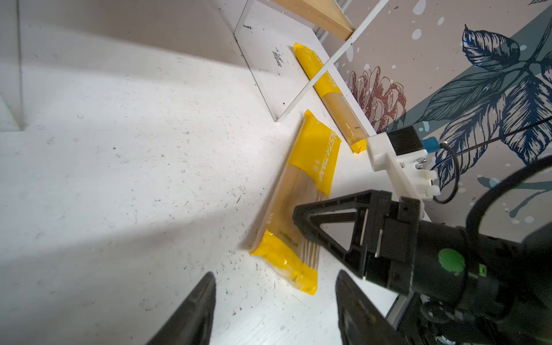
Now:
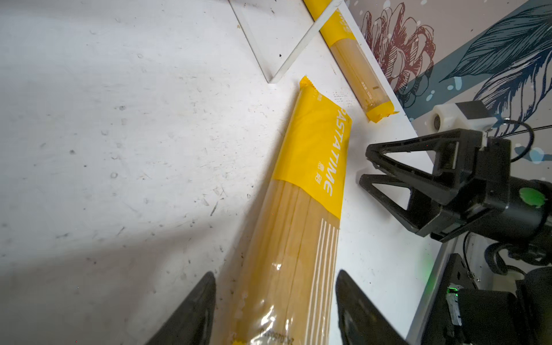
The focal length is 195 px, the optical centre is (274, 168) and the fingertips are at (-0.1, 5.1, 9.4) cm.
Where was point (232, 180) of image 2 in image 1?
[250, 182]
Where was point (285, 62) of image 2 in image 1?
[288, 107]
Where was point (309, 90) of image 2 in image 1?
[311, 118]
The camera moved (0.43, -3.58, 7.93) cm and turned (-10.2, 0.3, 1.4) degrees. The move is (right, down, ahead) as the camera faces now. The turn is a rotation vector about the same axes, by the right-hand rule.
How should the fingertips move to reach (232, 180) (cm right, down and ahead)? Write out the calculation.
Match in image 1: (250, 182)
Lens distortion: small
Corrected for the turn = (250, 182) rotated by (10.2, -0.3, -1.4) degrees = (249, 148)
Disparity in y = 148 - 180 = -32 px
Pixels from centre = 148 - 168 = -20 px
Depth = (focal length × move down - pixels from centre × move ahead) / disparity = (195 × (-3.58) - (-20) × 7.93) / (-32) = (-698.1 - (-158.6)) / (-32) = -539.5 / (-32) = 16.9 cm
Right of the camera = (x - centre x) × depth / focal length = (232 - 274) × 16.9 / 195 = -3.6 cm
Down from the camera = (y - centre y) × depth / focal length = (180 - 168) × 16.9 / 195 = 1.0 cm
From the fingertips = (right, down, depth) - fingertips = (-3.6, 1.0, 16.9) - (-0.1, 5.1, 9.4) = (-3.5, -4.1, 7.5) cm
If I closed now, would that point be between the fingertips? no
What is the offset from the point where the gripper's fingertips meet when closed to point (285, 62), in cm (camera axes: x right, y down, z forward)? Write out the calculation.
Match in image 1: (288, 107)
Lens distortion: small
Corrected for the turn = (288, 107) rotated by (10.2, -0.3, -1.4) degrees = (286, 66)
Disparity in y = 66 - 62 = 4 px, too small to triangulate
Estimated depth ≈ 20.9 cm
Right of the camera ≈ 1.2 cm
Down from the camera ≈ -10.7 cm
From the fingertips = (right, down, depth) - fingertips = (1.2, -10.7, 20.9) - (-0.1, 5.1, 9.4) = (1.3, -15.8, 11.5) cm
If I closed now, would that point be between the fingertips? no
